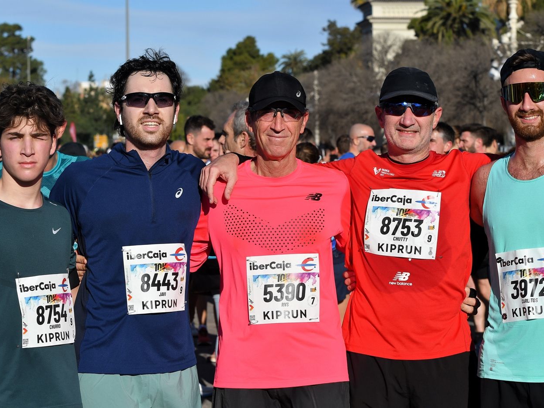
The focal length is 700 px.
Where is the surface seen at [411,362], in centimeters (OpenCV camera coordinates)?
(78, 89, 394)

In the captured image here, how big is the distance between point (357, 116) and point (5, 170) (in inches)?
1852

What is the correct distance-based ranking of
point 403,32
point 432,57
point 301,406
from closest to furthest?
point 301,406, point 432,57, point 403,32

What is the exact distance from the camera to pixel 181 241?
12.8 ft

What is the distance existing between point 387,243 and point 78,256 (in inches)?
69.8

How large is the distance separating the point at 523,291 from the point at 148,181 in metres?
2.14

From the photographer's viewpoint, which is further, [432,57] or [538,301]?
[432,57]

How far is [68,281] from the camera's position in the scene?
146 inches

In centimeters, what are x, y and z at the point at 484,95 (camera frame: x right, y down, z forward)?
(1202, -613, 3948)

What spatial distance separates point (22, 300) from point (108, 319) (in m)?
0.49

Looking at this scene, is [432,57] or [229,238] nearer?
[229,238]

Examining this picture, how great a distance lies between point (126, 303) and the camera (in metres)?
3.80

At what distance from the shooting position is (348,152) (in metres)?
12.0

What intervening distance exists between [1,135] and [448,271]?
2.56m

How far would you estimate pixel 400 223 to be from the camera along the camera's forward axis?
13.2ft

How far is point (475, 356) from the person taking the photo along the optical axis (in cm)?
405

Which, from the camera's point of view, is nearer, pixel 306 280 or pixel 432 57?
pixel 306 280

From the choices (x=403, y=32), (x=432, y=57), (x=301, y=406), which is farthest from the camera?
(x=403, y=32)

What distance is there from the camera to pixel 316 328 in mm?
3741

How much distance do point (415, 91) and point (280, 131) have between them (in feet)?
2.88

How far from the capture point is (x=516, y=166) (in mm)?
3930

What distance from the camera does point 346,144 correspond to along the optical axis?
12968mm

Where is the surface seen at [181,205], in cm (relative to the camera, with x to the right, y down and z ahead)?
(-51, 1, 395)
